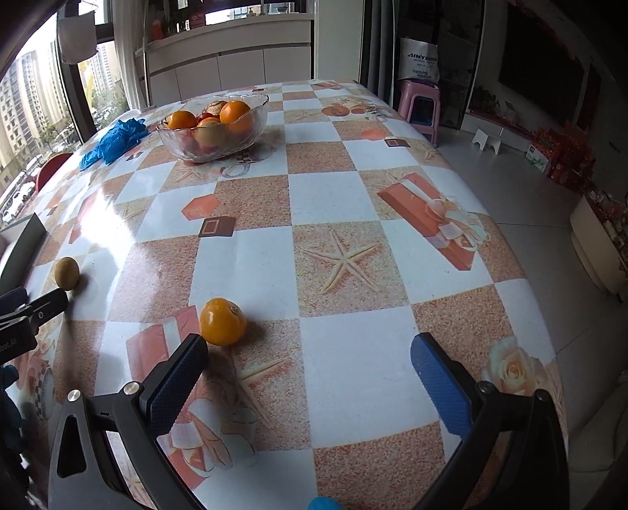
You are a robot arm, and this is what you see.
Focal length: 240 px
* **the small orange fruit near (223, 321) distance from viewpoint (centimetres):** 10.2
* **camera range to the pink stool near (404, 99) (centimetres):** 116.5
* **the surface at (195, 428) distance to camera (centimetres):** 8.6
